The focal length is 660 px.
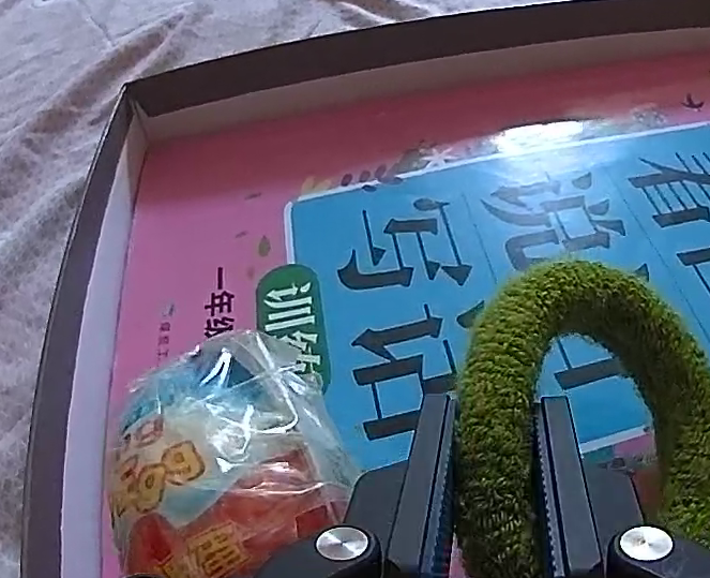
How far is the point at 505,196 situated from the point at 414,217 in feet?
0.10

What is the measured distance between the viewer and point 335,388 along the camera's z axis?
0.17 meters

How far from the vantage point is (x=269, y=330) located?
0.19 metres

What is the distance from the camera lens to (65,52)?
0.33 m

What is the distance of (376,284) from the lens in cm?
19.4

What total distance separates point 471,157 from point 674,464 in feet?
0.44

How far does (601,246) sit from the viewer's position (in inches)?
7.42

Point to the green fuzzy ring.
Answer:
(599, 400)

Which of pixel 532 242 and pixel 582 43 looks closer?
pixel 532 242

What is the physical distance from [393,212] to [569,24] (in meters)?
0.12

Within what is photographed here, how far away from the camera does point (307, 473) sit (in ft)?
0.35

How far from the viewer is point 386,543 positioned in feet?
0.28

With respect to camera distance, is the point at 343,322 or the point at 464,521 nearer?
the point at 464,521

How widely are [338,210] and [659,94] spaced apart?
0.14 metres

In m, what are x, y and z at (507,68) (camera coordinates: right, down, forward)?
(0.060, -0.089, 0.253)

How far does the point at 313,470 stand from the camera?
0.11 metres

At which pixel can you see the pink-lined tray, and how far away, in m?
(85,282), 0.188 m

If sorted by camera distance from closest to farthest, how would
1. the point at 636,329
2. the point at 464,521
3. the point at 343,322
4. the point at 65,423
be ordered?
the point at 464,521 < the point at 636,329 < the point at 65,423 < the point at 343,322

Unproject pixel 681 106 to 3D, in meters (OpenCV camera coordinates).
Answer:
(0.125, -0.071, 0.228)
